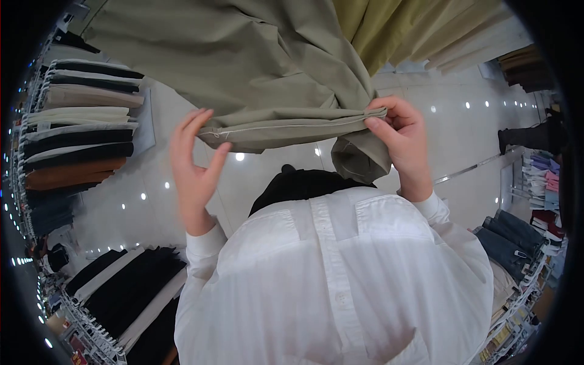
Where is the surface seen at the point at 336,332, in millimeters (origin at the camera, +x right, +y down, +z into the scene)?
(40, 121, 120)

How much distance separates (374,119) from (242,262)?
0.203m

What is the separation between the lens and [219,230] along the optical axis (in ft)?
1.029

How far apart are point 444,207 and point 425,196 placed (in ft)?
0.303

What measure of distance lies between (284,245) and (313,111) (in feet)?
0.463

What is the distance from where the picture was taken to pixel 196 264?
11.38 inches

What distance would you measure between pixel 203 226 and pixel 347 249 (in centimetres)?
20.4

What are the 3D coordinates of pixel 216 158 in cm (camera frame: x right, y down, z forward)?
(-8.7, -3.7, 21.1)

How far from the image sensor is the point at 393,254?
0.151m

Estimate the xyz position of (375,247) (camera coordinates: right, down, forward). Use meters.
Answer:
(0.083, 0.056, 0.161)

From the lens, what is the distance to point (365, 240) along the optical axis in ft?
0.552

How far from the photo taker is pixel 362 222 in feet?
0.574

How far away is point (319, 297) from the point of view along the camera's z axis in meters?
0.145

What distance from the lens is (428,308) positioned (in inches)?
4.23

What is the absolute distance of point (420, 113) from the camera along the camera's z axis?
0.163m

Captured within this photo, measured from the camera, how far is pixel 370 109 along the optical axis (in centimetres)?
16.5
